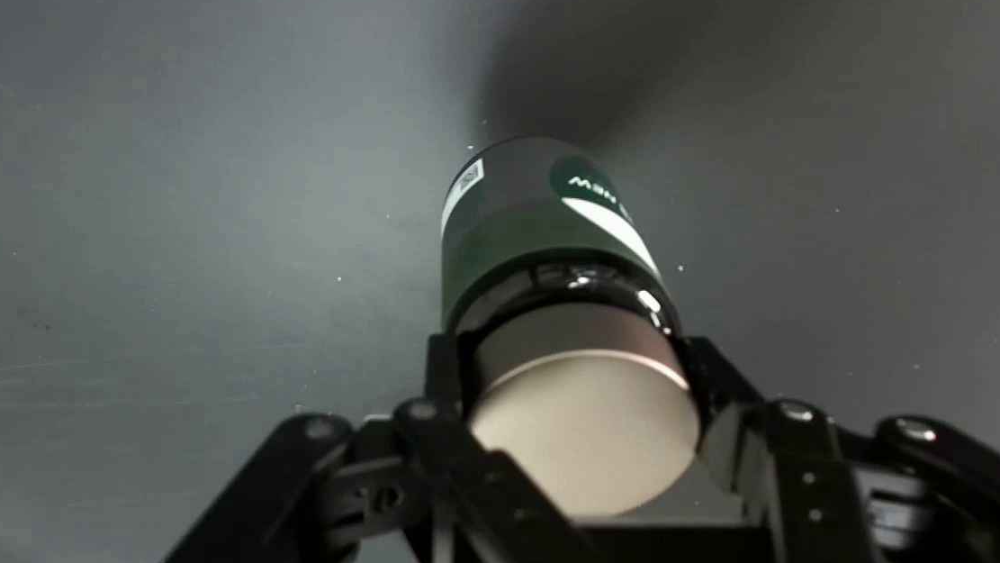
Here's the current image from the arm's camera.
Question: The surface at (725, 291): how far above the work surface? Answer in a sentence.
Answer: Its height is 0.0 inches.

